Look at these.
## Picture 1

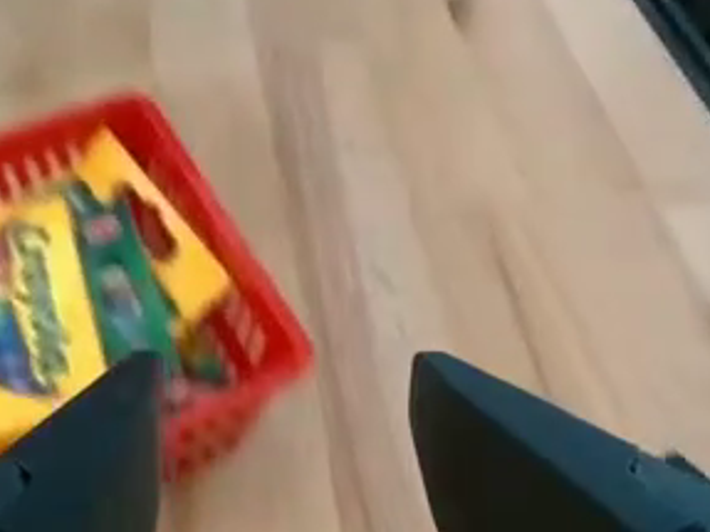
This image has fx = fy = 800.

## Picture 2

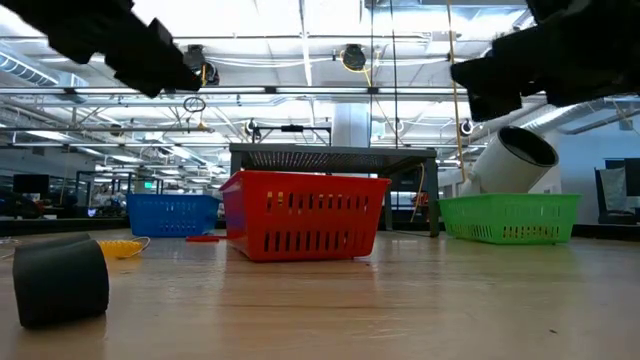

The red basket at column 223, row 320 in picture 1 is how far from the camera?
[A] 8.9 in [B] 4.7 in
A
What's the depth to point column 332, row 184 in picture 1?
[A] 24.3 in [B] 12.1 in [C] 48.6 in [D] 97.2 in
B
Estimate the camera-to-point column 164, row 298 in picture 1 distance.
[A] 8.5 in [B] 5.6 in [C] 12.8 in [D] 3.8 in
A
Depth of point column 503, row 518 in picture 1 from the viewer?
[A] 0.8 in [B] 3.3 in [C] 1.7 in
B
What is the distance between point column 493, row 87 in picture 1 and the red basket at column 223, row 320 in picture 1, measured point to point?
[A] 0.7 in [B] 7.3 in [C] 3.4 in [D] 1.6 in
B
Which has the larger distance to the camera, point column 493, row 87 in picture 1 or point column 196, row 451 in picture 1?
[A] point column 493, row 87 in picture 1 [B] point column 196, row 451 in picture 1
A
